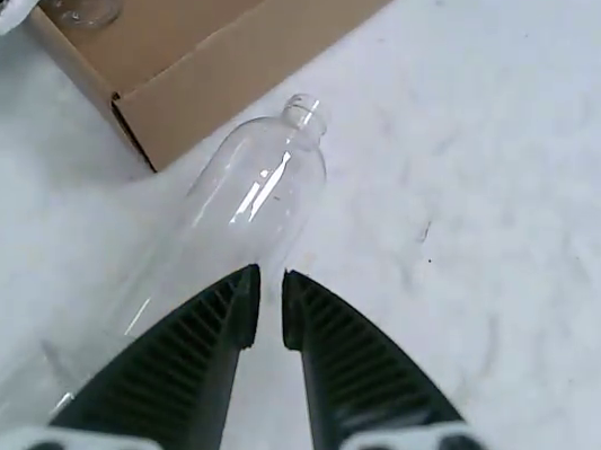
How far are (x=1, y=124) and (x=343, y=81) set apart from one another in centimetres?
16.0

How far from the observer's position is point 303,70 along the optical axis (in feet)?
0.789

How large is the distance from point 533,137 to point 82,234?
19.4 cm

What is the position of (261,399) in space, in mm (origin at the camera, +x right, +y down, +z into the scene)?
(-14, 62, 179)

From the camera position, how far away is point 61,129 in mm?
234

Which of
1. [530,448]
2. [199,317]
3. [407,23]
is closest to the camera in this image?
[199,317]

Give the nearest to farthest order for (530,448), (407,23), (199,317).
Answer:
(199,317) < (530,448) < (407,23)

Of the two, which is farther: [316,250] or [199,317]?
[316,250]

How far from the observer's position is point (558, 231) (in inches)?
7.84

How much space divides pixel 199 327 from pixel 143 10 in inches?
8.19

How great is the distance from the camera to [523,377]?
17.7cm

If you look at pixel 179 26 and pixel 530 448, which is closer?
pixel 530 448

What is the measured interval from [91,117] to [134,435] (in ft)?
0.620

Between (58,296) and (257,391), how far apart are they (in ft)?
0.288

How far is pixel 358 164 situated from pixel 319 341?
0.392 ft

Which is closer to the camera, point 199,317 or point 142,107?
point 199,317

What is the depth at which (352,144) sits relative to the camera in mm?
221

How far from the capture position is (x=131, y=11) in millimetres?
263

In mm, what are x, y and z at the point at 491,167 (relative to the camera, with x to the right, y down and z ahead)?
(79, -24, 213)

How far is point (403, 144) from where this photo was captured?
0.220 metres

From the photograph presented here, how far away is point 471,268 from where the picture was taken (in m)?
0.194

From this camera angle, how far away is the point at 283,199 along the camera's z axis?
21.2 centimetres

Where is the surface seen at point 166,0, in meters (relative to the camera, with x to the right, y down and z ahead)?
(-0.070, -0.117, 0.265)
